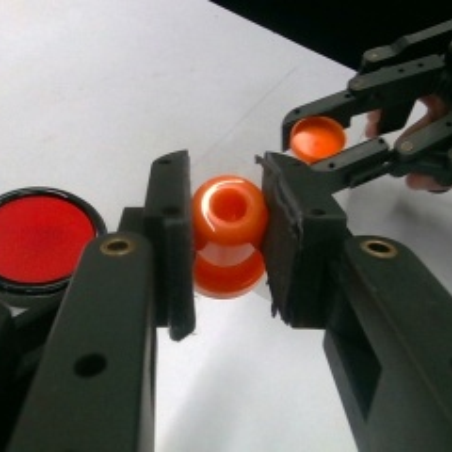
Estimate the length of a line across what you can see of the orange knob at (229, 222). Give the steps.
True size ~ 3.1 cm
Endpoints: (229, 176), (229, 296)
Size in the image = 296 - 176 = 120 px
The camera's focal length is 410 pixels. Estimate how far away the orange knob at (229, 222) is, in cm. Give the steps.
Depth = focal length * true size / size in the image = 410 * 3.1 / 120 = 10.6 cm
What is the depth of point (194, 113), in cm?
33.0
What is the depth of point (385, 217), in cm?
30.6
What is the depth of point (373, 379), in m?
0.070
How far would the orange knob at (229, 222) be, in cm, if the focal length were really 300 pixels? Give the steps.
Depth = focal length * true size / size in the image = 300 * 3.1 / 120 = 7.8 cm
